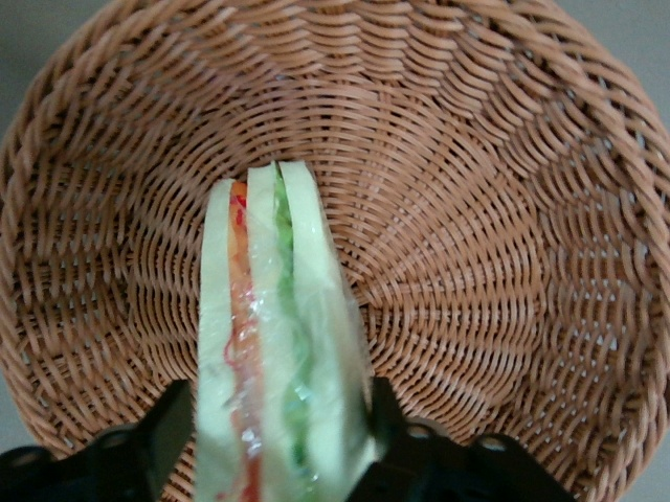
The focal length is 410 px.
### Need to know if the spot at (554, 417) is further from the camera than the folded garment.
There isn't a folded garment in this view.

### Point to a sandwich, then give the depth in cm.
(274, 345), 14.3 cm

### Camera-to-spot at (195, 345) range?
21.7 cm

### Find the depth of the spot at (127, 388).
21.9 cm

